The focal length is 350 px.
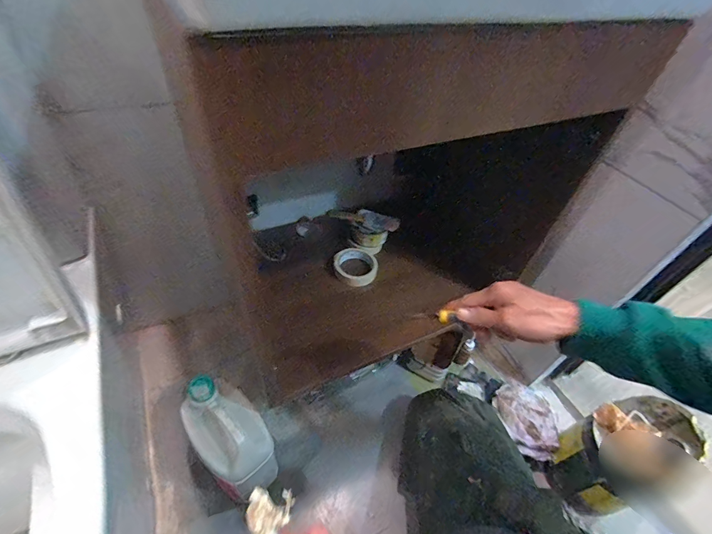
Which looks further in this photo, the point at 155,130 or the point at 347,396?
the point at 347,396

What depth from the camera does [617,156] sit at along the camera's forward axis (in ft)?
1.865

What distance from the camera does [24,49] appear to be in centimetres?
46.6

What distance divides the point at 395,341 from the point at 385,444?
242 millimetres

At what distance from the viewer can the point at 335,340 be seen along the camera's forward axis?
2.906 ft

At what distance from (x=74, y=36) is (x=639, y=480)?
113.4 cm

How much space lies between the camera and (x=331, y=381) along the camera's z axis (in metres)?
0.861

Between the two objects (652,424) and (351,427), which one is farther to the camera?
(351,427)

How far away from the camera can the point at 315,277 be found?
885 millimetres

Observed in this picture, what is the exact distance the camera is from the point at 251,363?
84.2 cm

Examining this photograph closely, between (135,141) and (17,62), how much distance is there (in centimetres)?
18.7

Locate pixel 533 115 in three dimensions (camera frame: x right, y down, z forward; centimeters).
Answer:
(28.3, -24.2, 56.1)

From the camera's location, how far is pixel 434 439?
655mm

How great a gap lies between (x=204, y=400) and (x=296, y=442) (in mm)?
302

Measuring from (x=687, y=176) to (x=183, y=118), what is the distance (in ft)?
2.773

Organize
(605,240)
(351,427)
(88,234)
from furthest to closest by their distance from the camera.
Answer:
(351,427) → (605,240) → (88,234)

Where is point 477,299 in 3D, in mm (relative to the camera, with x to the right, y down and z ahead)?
(147, 40, 427)

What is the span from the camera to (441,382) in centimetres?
91.0

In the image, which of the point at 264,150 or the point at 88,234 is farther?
the point at 264,150

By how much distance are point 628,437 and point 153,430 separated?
0.923 metres

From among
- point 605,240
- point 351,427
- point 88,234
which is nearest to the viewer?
point 88,234

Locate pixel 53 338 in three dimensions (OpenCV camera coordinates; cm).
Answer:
(-38.3, 9.1, 44.6)

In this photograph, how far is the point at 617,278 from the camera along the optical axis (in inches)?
27.57
